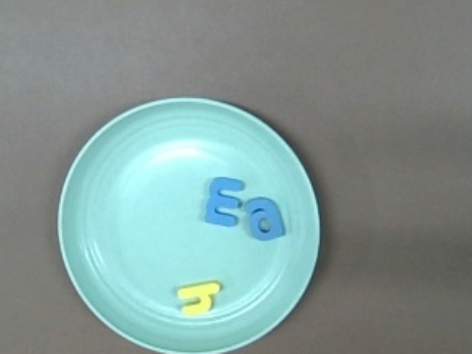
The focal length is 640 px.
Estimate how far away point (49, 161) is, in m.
0.515
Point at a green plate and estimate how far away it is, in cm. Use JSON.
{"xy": [136, 238], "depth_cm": 51.0}
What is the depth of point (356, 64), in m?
0.473
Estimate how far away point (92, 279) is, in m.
0.509
